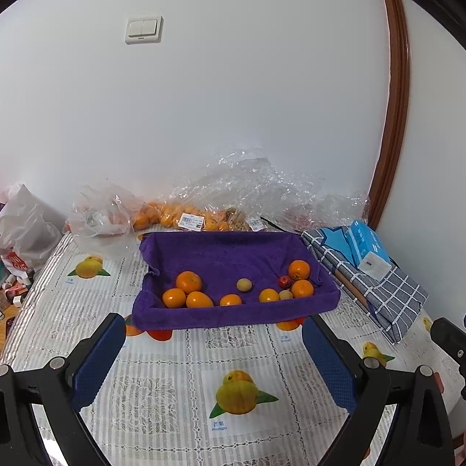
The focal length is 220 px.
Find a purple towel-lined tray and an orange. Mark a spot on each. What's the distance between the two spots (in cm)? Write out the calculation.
Purple towel-lined tray: at (222, 257), depth ≈ 46.3 cm
Orange: at (188, 282), depth ≈ 35.1 cm
Gap in the image plane ≈ 6.9 cm
Depth gap = 46.3 - 35.1 = 11.2 cm
Distance = √(gap in the image plane² + depth gap²) = √(6.9² + 11.2²) = 13.2 cm
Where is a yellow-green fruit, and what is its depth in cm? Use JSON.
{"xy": [235, 397], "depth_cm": 23.3}
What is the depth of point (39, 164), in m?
0.47
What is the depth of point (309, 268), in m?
0.41
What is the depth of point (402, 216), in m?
0.56
